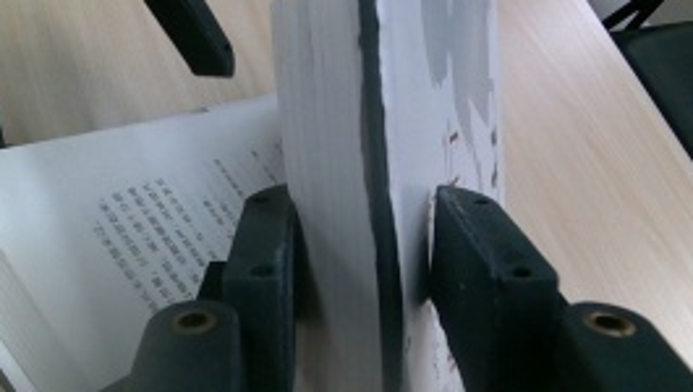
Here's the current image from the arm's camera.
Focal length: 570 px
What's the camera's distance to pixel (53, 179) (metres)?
around 0.146 metres
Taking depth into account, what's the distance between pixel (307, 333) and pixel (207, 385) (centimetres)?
around 4.1 centimetres
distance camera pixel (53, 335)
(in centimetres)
around 12.7 centimetres
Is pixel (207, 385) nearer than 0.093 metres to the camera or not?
yes
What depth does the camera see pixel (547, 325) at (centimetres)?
around 7.6 centimetres
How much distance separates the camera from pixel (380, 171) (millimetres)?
around 85 millimetres
